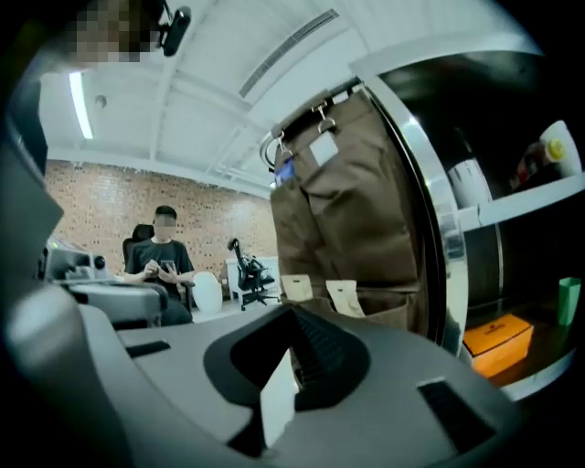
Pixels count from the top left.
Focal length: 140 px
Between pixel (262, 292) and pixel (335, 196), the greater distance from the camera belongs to pixel (262, 292).
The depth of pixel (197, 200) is 266 cm.
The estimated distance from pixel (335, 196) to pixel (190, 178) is 348 cm.
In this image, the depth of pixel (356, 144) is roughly 13 cm.
